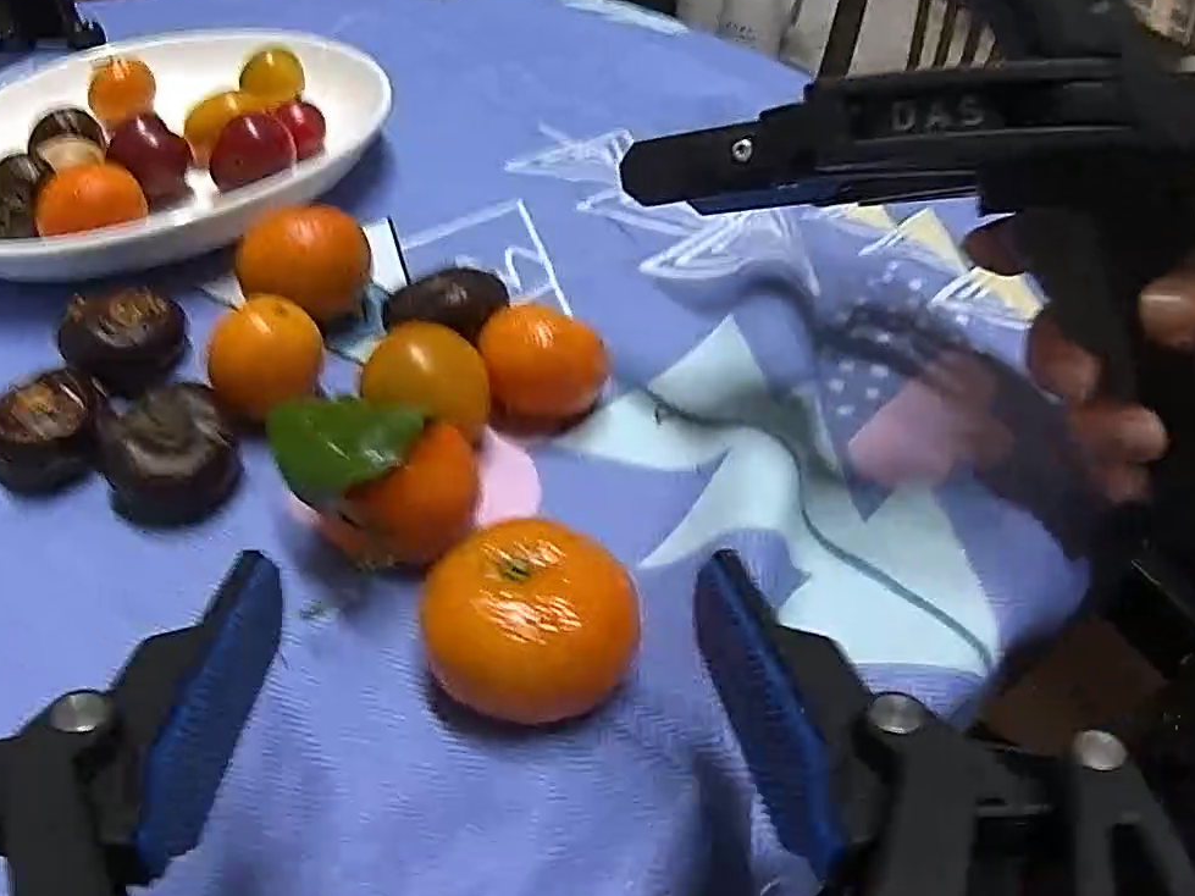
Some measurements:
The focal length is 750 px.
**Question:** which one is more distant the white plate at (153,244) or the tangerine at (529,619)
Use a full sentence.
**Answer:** When the white plate at (153,244) and the tangerine at (529,619) are compared by camera distance, the farther is the white plate.

